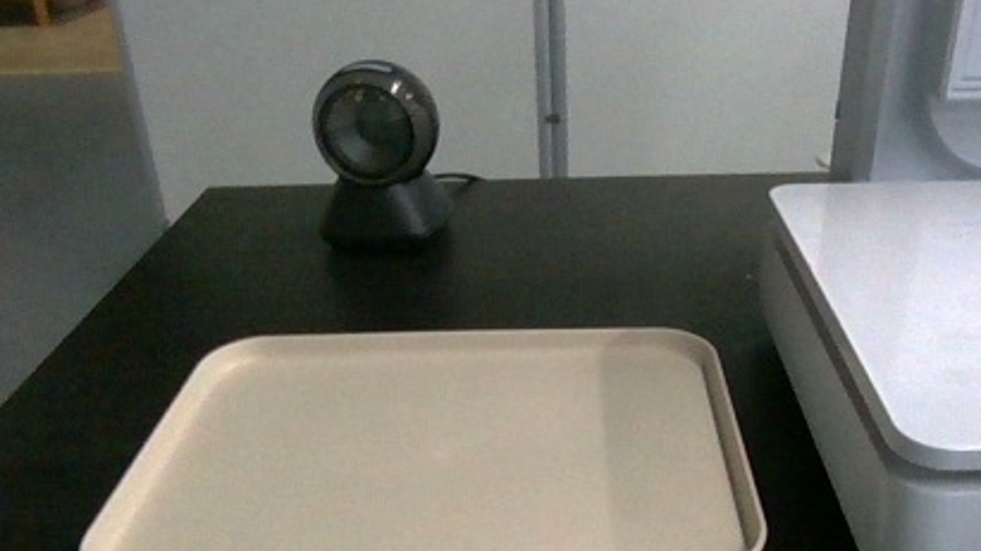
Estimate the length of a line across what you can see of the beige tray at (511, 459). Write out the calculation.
Physical size ≈ 30.3 cm
Edge pixels: (133, 466), (744, 456)
Size in the image = sqrt((744 - 133)^2 + (466 - 456)^2) = 611 px
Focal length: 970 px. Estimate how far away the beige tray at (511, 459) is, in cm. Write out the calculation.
Depth = focal length * physical size / size in the image = 970 * 30.3 / 611 = 48.1 cm
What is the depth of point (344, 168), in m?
0.71
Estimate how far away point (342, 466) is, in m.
0.49
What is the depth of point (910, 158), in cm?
64.4
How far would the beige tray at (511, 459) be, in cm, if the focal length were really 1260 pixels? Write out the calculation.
Depth = focal length * physical size / size in the image = 1260 * 30.3 / 611 = 62.5 cm
